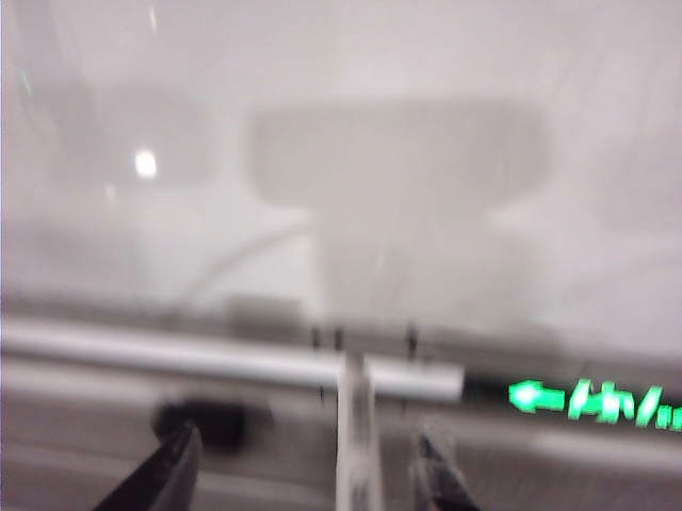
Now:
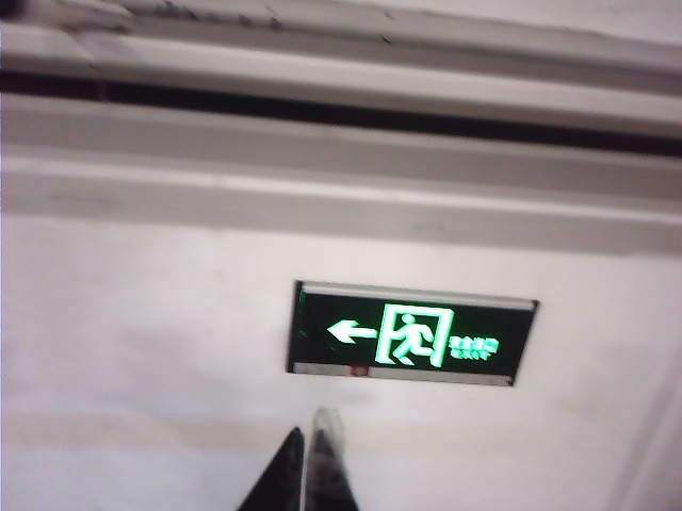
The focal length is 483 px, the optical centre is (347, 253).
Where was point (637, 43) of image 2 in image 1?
out of view
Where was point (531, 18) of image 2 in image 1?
out of view
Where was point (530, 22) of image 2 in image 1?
out of view
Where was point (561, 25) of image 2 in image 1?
out of view
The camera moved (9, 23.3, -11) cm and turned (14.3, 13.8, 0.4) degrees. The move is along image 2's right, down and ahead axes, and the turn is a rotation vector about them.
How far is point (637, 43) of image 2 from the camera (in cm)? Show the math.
Match in image 1: out of view, so can't triangulate
Depth by eye ≈ 32.9 cm
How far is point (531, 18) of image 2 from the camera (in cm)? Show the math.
Match in image 1: out of view, so can't triangulate
Depth by eye ≈ 31.7 cm
